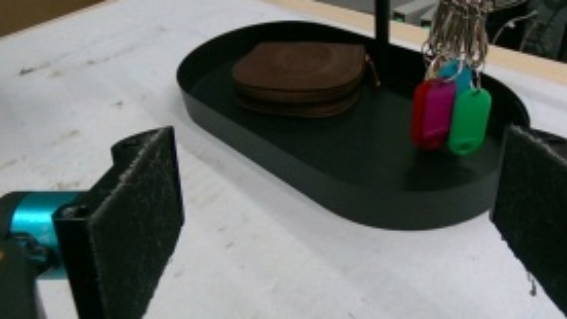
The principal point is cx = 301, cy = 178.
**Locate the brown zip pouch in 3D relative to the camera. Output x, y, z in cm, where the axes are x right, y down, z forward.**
(-0.4, -7.7, 34.8)

